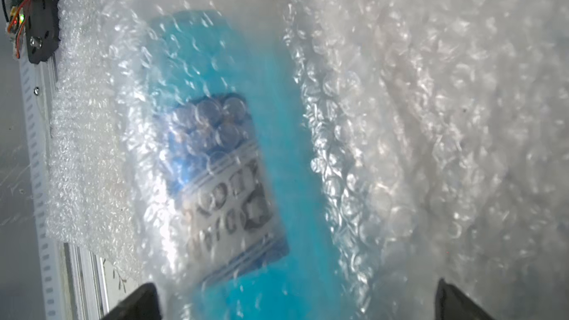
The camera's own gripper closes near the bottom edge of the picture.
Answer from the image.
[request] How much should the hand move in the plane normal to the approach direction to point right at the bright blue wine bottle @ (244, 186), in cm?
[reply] left 2.3 centimeters; up 2.2 centimeters
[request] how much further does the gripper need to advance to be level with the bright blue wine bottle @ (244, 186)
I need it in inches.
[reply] about 1.2 inches
